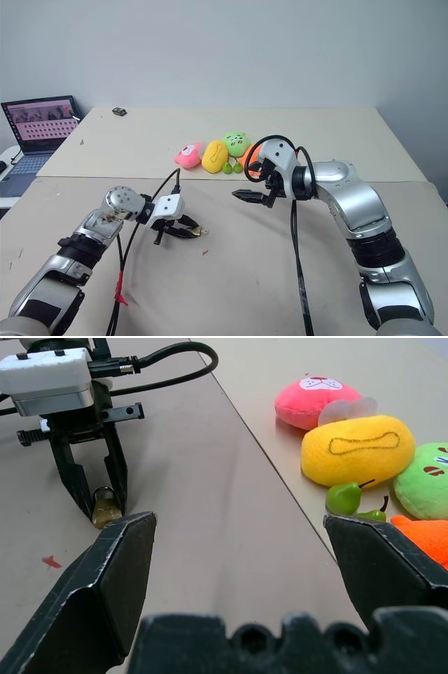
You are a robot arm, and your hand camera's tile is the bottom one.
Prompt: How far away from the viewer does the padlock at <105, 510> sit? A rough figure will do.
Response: From the lens, the padlock at <105, 510> is about 9 inches away.

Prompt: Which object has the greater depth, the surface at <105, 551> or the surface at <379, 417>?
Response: Between the surface at <105, 551> and the surface at <379, 417>, the greater distance from the camera belongs to the surface at <379, 417>.

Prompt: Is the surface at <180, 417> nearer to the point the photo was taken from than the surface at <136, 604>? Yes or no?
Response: No.

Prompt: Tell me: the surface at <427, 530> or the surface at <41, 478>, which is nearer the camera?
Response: Checking the surface at <427, 530> against the surface at <41, 478>, the one with less depth is the surface at <427, 530>.

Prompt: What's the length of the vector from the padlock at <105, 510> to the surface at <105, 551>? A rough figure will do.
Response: A straight line from the padlock at <105, 510> to the surface at <105, 551> would be 7 inches long.

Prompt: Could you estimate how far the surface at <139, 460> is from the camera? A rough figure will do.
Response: The photo places the surface at <139, 460> at a depth of 10 inches.

